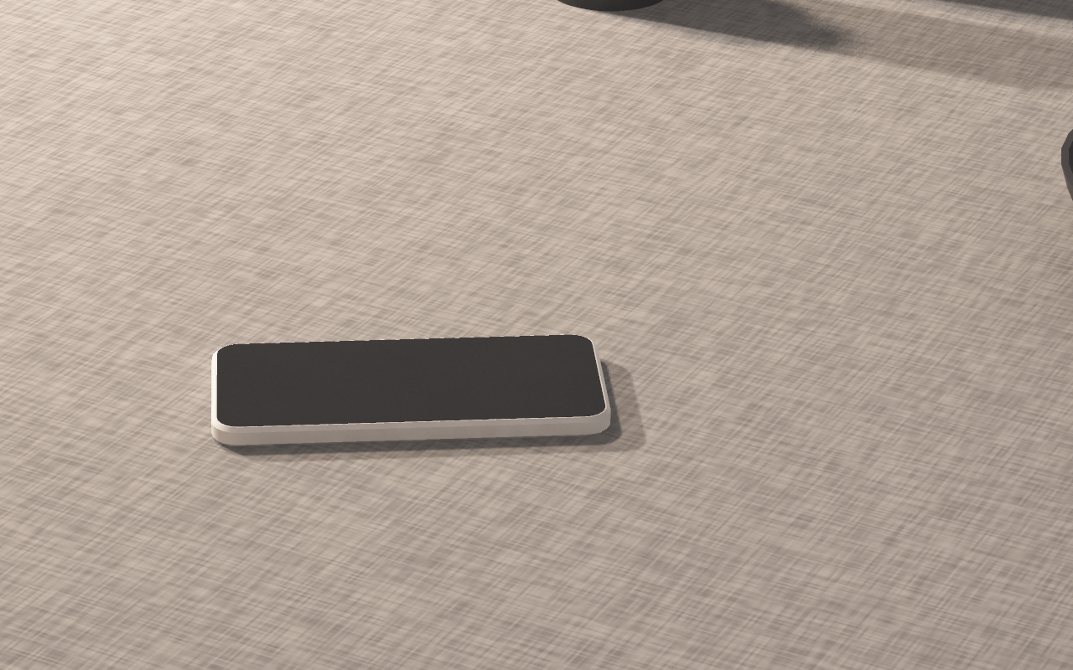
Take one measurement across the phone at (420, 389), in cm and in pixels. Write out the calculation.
Real size ~ 14.6 cm
Edges: (211, 396), (604, 384)
Size in pixels = sqrt((604 - 211)**2 + (396 - 384)**2) = 393 px
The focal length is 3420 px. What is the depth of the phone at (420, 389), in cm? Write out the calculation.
Depth = focal length * real size / size in pixels = 3420 * 14.6 / 393 = 127.1 cm
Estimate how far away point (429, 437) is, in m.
1.251
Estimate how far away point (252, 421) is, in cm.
124.8
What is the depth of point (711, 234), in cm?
141.7
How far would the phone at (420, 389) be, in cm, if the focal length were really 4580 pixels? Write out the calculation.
Depth = focal length * real size / size in pixels = 4580 * 14.6 / 393 = 170.1 cm
